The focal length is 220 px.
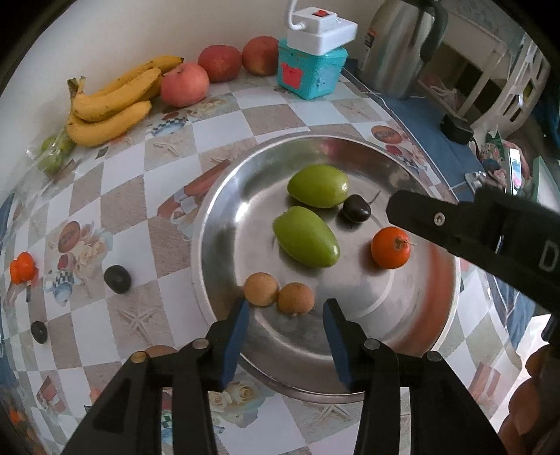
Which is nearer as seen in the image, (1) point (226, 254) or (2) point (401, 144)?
(1) point (226, 254)

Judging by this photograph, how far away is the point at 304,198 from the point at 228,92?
0.750 ft

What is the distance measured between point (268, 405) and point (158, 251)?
161mm

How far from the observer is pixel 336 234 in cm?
18.9

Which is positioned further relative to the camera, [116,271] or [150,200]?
[150,200]

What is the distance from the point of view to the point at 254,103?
24.4cm

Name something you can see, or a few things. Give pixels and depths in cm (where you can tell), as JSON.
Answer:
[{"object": "small orange fruit", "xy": [390, 247], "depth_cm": 15.8}, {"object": "steel tray", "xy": [224, 196], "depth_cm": 16.4}, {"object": "small orange-red fruit", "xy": [22, 268]}, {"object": "dark cherry", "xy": [356, 207], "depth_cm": 17.8}, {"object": "dark fruit", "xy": [118, 278], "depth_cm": 14.2}, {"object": "checked tablecloth", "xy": [217, 116], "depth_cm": 23.0}]

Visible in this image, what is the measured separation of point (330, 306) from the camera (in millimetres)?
102

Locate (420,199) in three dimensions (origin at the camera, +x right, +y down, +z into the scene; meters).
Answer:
(0.059, -0.020, 0.079)

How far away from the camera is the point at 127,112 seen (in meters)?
0.197

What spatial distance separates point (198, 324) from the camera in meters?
0.154

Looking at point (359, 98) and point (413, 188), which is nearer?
point (413, 188)

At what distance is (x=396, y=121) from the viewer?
264mm

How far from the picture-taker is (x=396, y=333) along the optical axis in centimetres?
16.0

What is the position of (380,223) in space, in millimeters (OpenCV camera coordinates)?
(95, -23, 197)

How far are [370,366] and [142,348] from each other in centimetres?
17.7

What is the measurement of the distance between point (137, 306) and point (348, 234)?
0.664ft

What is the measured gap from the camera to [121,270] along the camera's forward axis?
0.146 meters
